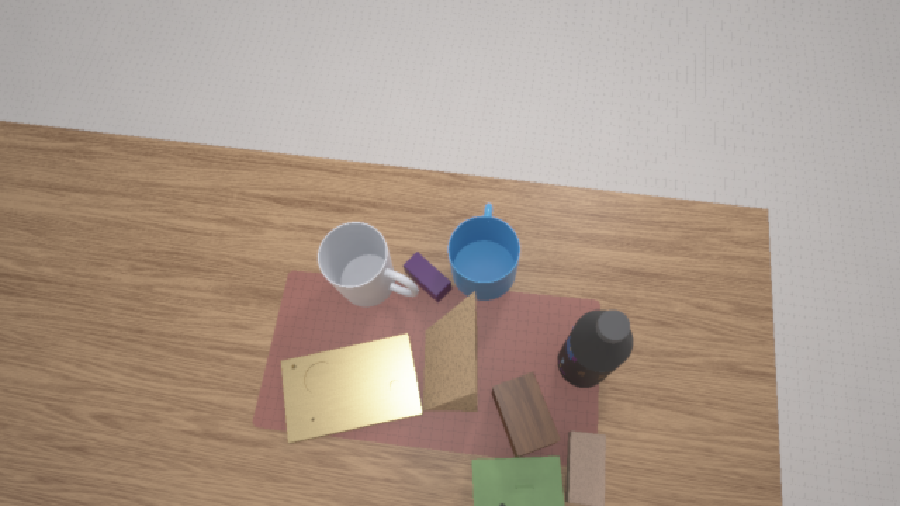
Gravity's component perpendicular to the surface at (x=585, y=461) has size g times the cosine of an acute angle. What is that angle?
0 degrees
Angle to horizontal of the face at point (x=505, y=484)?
0 degrees
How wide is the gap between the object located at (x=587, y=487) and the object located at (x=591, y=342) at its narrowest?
5.4 centimetres
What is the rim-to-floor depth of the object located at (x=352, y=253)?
9.3 centimetres
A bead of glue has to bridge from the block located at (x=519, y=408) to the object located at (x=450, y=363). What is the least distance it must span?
1.7 centimetres
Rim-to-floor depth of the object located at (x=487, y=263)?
7.4 centimetres
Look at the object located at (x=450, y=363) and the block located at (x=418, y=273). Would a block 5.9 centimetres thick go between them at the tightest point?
no
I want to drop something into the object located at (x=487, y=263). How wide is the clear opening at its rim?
8.7 centimetres
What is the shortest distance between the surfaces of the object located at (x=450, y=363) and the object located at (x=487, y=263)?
4.0 centimetres
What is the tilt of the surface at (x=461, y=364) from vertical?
22 degrees
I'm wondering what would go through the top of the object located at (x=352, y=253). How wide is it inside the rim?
8.2 centimetres
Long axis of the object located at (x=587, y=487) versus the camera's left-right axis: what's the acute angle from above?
83 degrees
